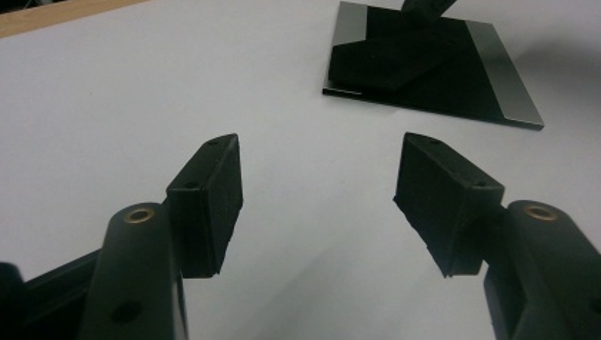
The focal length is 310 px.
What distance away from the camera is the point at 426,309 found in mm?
136

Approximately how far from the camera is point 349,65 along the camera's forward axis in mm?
250

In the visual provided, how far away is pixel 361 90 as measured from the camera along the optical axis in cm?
23.4

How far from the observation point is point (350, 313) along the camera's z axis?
13.2cm

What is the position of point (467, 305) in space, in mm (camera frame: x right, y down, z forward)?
(75, 61, 138)

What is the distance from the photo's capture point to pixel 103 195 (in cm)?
16.1

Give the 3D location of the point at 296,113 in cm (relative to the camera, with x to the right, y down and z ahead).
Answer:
(-0.3, -3.9, 21.5)

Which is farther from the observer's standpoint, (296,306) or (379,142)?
(379,142)

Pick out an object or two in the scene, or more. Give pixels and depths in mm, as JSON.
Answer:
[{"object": "black sheet", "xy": [440, 77], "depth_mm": 252}]

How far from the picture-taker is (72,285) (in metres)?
0.063

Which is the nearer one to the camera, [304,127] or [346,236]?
[346,236]

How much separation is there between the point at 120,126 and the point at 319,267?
0.492ft

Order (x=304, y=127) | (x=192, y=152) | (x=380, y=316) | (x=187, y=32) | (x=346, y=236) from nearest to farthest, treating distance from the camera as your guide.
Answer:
(x=380, y=316), (x=346, y=236), (x=192, y=152), (x=304, y=127), (x=187, y=32)

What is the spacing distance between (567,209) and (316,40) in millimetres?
225

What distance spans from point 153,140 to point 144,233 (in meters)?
0.138

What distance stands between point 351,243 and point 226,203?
0.084 m

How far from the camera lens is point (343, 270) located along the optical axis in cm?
14.4

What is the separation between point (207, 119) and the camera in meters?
0.204
